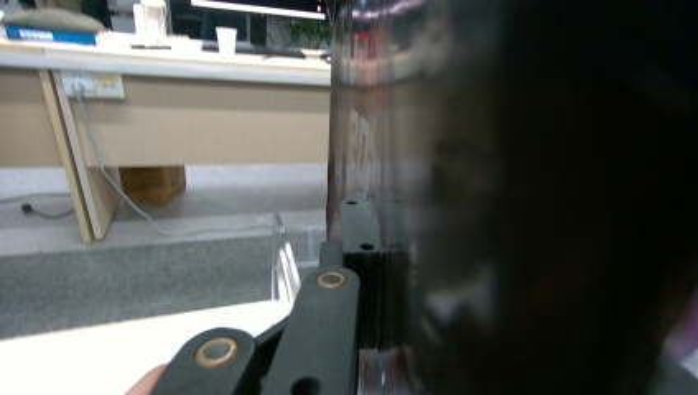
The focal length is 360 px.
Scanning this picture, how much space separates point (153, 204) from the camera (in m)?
1.72

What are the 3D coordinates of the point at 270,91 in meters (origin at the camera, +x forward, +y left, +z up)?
(1.371, 0.299, 0.409)

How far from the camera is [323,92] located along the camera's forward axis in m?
1.45

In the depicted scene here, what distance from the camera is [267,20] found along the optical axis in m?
1.75

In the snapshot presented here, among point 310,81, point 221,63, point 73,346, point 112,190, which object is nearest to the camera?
point 73,346

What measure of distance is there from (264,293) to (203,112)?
0.71m

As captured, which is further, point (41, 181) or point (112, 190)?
point (41, 181)

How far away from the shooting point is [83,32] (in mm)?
1205

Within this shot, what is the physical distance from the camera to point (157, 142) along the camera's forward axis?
4.366 feet

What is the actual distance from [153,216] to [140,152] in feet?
1.34

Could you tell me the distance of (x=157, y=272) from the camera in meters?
1.32

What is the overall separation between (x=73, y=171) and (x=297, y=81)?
2.885ft

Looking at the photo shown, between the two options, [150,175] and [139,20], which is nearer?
[139,20]

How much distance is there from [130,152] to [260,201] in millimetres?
688

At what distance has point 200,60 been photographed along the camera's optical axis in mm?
1249

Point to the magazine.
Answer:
[535,206]

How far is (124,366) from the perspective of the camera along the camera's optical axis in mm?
312

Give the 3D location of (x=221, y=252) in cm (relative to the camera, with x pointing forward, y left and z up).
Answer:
(147.2, 52.4, -22.7)
